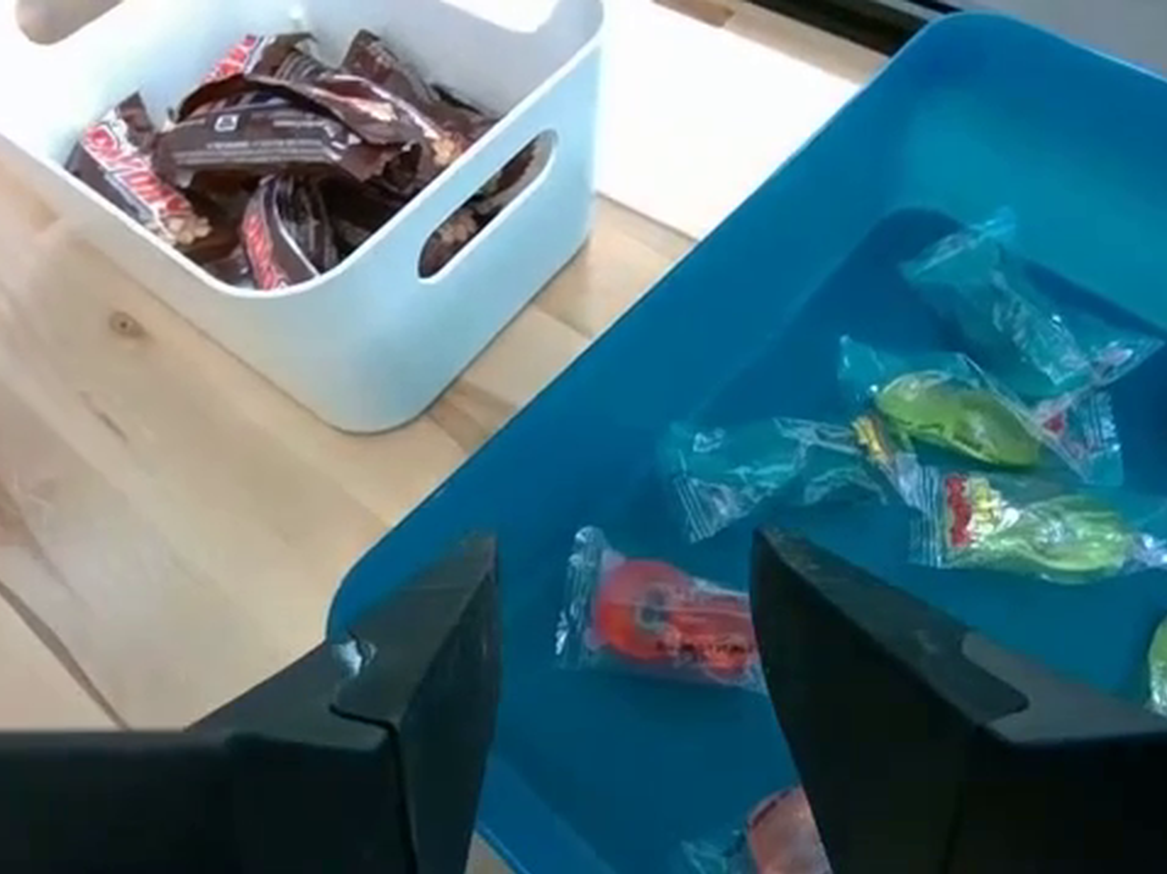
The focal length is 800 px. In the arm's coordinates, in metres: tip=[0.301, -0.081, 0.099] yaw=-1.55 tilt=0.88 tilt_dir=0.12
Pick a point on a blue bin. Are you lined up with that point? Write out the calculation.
Blue bin: at (526, 528)
Where the gripper would land if lowered vertically: (664, 717)
Offset right in the image ~ -0.033 m
Offset up in the image ~ 0.043 m
Image right, in the arm's axes = (cos(yaw), sin(yaw)) = (cos(-1.55), sin(-1.55)) = (0.021, -1.000)
Image up, in the arm's axes = (-sin(yaw), cos(yaw)) = (1.000, 0.021)
Move = offset right * image right + offset up * image up = -0.033 * (0.021, -1.000) + 0.043 * (1.000, 0.021) = (0.042, 0.034) m
New position = tip + move = (0.301, -0.081) + (0.042, 0.034) = (0.343, -0.047) m
Distance to move = sqrt(0.042**2 + 0.034**2) = 0.054 m
Lined up (within 0.02 m)? 0.054 >= 0.02, so no
